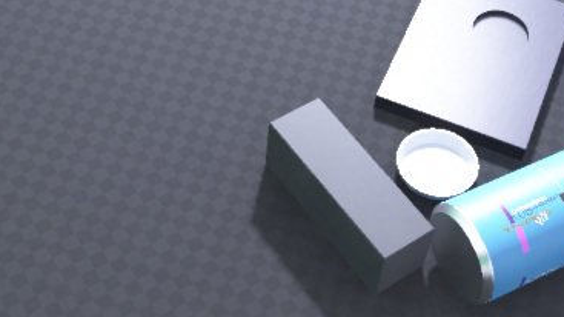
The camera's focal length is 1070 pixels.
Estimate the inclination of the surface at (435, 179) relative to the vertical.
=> 90°.
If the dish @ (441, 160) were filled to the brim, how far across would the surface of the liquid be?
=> 2.0 inches.
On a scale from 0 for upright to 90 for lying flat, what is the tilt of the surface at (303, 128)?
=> 90°.
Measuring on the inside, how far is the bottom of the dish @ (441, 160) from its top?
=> 0.4 inches.
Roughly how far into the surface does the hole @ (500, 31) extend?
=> 0.2 inches.
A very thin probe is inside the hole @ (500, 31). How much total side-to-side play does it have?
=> 1.6 inches.
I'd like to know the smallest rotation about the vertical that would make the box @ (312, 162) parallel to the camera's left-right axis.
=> 55°.
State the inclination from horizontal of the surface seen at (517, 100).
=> 0°.
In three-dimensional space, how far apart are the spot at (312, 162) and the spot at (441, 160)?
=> 4.2 inches.
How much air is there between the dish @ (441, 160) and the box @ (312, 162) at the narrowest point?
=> 1.0 inches.
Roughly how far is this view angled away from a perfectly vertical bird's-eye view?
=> 36°.
